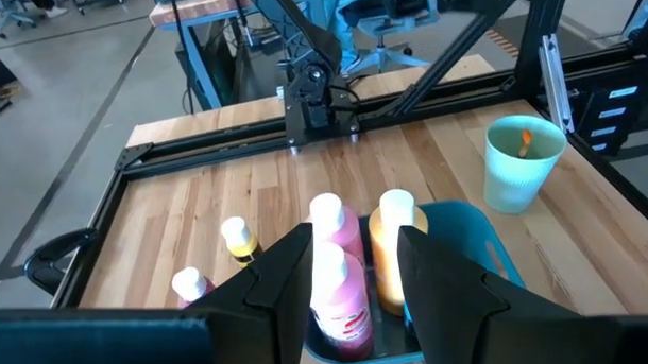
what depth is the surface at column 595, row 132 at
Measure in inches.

~25.5 in

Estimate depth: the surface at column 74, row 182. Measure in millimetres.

~2113 mm

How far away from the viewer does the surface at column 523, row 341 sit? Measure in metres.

~0.050 m

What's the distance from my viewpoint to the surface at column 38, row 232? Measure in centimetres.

~183.6 cm

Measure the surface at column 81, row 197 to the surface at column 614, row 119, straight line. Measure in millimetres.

~2391 mm

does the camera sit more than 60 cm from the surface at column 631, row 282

No

